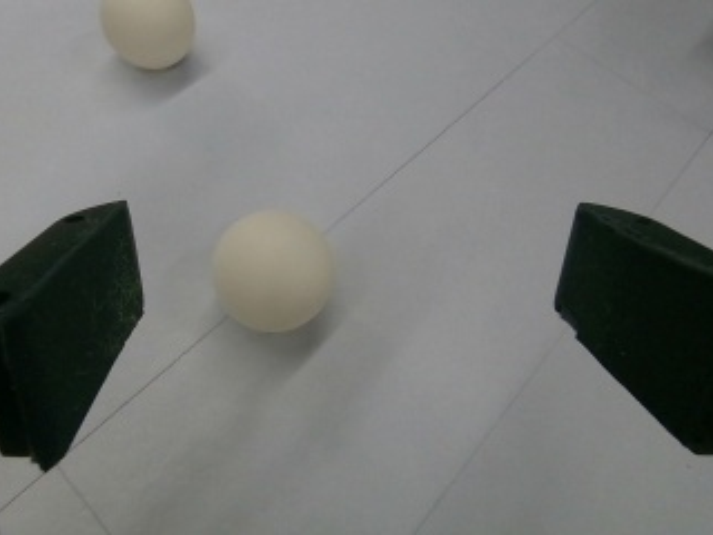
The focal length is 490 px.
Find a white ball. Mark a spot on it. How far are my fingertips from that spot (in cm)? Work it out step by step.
Where the fingertips would meet: at (339, 246), depth: about 10.8 cm
White ball: at (275, 268), depth: about 14.4 cm
Forward = object depth - fingertip depth = 14.4 - 10.8 = 3.6 cm
Right of the fingertips: about -1.8 cm
Down from the fingertips: about 0.5 cm
Distance = sqrt(forward^2 + right^2 + down^2) = sqrt(3.6^2 + (-1.8)^2 + 0.5^2) = 4.1 cm
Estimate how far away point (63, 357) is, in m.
0.07
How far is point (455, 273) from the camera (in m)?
0.19
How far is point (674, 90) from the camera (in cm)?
25.3
